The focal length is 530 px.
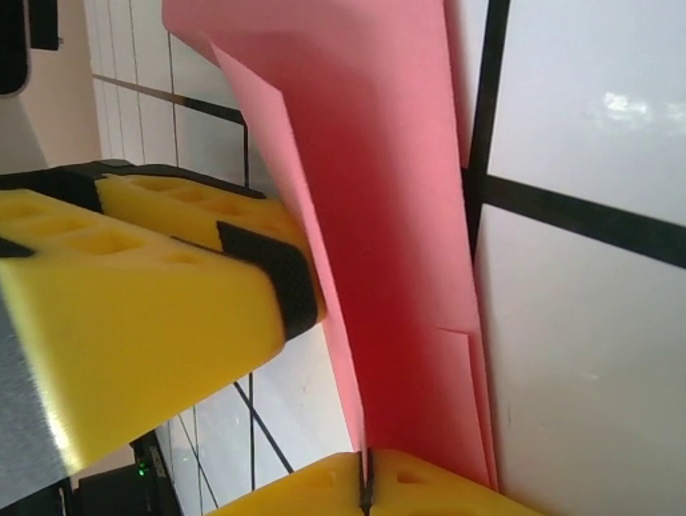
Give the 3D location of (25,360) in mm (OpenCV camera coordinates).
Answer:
(-47, 15, 79)

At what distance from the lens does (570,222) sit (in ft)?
0.20

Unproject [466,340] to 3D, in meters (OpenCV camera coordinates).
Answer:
(0.019, 0.012, 0.078)

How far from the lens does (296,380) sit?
0.15 m

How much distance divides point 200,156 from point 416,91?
147 mm

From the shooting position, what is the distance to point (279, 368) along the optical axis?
0.519 ft

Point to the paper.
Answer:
[384,227]

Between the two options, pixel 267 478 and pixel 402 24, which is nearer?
pixel 402 24

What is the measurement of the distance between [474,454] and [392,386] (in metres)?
0.02

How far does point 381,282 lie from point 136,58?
0.28 m

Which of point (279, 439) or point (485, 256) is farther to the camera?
point (279, 439)

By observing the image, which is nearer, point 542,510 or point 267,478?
point 542,510

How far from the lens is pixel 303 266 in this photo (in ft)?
0.33

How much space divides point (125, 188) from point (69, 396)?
59 mm

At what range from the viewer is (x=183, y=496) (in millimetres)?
382

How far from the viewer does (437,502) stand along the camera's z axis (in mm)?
69

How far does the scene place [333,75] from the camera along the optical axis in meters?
0.09

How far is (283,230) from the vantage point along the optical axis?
0.357ft
